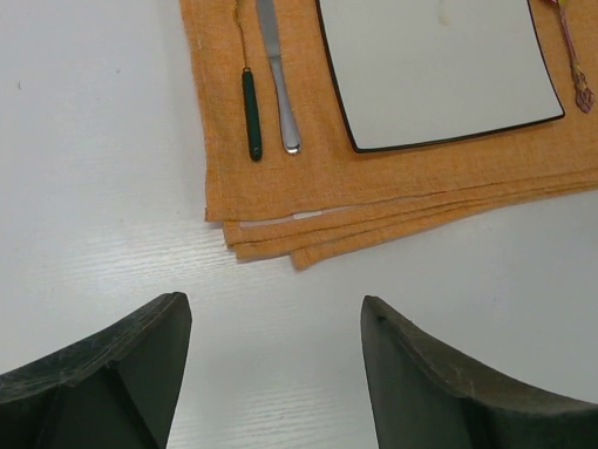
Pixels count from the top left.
estimated depth of the spot at (123, 113) - 431 mm.
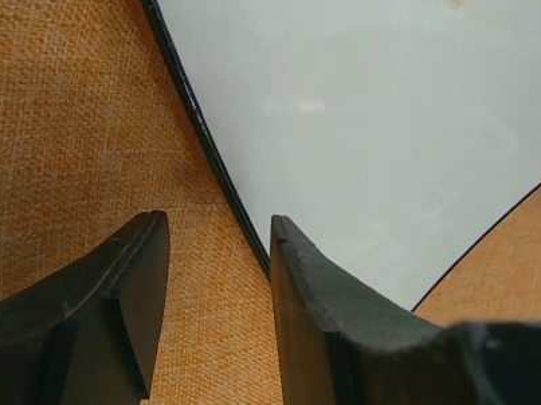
estimated depth of the spot at (235, 172) - 179 mm.
